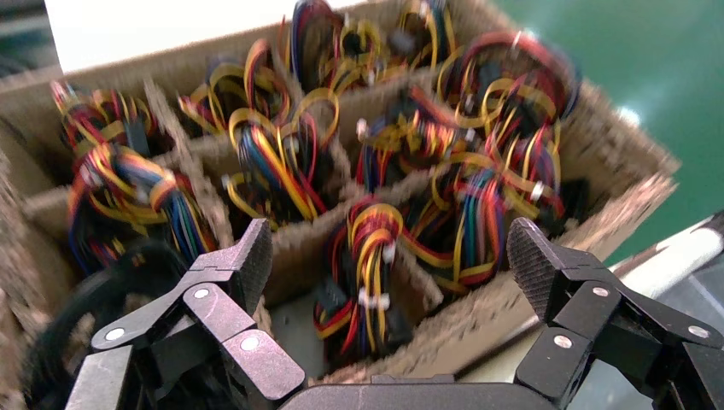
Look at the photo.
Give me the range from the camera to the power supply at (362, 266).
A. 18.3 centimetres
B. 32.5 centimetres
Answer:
A
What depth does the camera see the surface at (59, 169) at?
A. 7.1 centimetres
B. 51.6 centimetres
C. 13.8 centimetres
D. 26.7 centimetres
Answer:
D
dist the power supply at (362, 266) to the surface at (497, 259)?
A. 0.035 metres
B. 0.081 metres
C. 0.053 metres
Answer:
B
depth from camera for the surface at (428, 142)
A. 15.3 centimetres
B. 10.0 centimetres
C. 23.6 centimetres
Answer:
C
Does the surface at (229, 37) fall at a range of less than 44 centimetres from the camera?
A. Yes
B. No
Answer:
A
